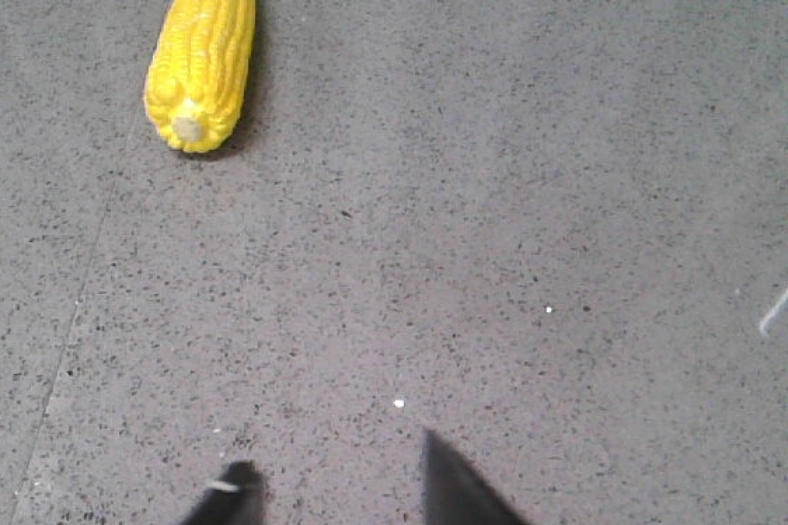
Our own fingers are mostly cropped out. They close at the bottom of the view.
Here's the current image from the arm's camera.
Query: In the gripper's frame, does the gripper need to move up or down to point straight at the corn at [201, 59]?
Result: up
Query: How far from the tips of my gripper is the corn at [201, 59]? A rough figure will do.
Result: 30 centimetres
